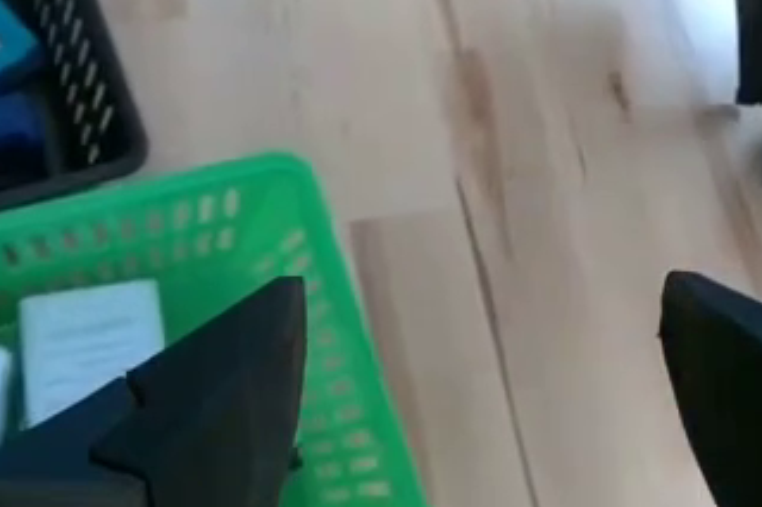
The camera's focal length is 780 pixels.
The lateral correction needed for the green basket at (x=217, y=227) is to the left.
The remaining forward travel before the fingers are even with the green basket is 10.9 centimeters.
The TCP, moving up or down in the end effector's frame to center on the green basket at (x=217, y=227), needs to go 3.4 centimeters down.
